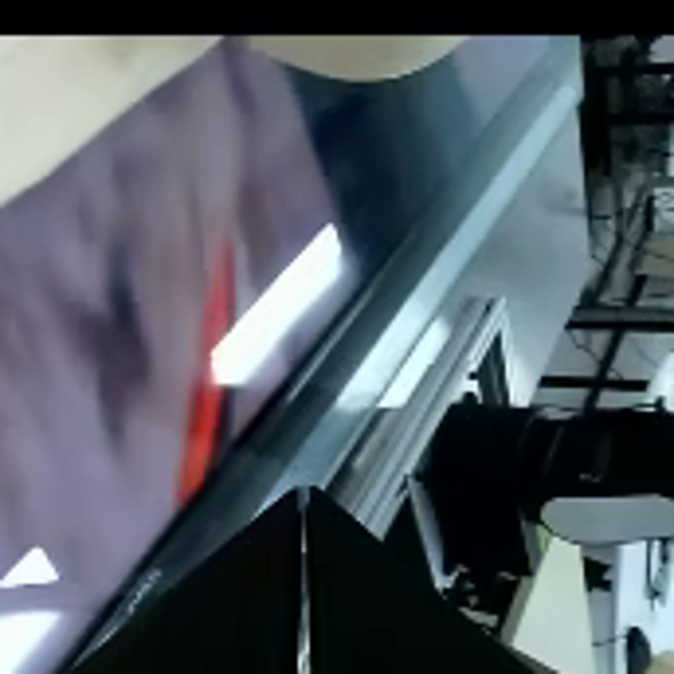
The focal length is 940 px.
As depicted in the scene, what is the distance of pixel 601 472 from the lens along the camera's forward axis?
67.0 cm

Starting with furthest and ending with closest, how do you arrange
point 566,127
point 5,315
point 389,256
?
1. point 566,127
2. point 389,256
3. point 5,315

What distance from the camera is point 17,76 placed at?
0.37 m

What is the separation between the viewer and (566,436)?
0.72 meters

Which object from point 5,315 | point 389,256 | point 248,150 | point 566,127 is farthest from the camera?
point 566,127

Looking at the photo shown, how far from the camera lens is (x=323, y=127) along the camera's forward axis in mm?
615

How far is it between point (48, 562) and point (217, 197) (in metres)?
0.21

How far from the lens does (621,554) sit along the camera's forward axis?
1.66 metres

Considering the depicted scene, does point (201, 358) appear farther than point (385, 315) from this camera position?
No

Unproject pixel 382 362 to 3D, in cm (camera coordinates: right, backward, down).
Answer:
(3.3, -69.1, 1.9)

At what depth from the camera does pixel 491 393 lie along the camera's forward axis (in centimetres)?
88.5

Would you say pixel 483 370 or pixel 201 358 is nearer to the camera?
pixel 201 358

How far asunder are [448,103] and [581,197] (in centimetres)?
42.3

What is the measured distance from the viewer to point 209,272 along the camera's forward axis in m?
0.51

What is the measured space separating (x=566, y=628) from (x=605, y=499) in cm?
52.0

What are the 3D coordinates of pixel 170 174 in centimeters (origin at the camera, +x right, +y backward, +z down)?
(-8.4, -47.4, -8.2)

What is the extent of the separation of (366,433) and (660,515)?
20.9cm

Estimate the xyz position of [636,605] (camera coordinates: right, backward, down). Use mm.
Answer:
(561, -1764, 503)

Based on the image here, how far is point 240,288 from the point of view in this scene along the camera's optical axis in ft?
1.78

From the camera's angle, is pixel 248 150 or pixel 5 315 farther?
pixel 248 150

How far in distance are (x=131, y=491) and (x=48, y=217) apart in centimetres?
14.6

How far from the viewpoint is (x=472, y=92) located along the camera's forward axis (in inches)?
33.51

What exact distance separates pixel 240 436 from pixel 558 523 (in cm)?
25.8
